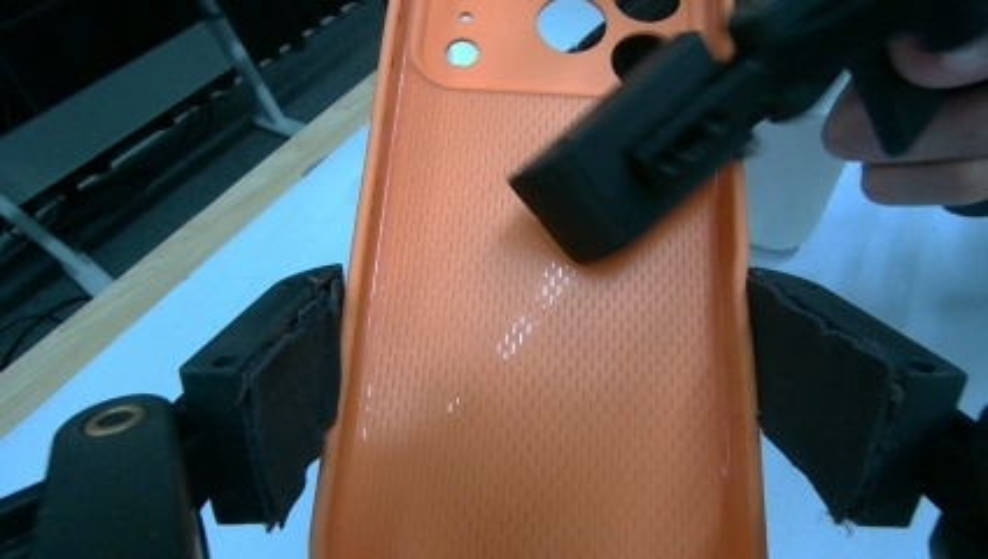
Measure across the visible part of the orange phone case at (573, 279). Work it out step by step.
True size ≈ 6.8 cm
Edge pixels: (350, 279), (742, 279)
Apparent size = 742 - 350 = 392 px
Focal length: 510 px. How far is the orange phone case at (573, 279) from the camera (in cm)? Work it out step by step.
Depth = focal length * true size / apparent size = 510 * 6.8 / 392 = 8.8 cm
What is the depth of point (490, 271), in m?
0.095
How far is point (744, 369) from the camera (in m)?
0.083
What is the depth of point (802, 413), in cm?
7.1
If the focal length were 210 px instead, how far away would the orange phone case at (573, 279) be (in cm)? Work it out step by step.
Depth = focal length * true size / apparent size = 210 * 6.8 / 392 = 3.6 cm
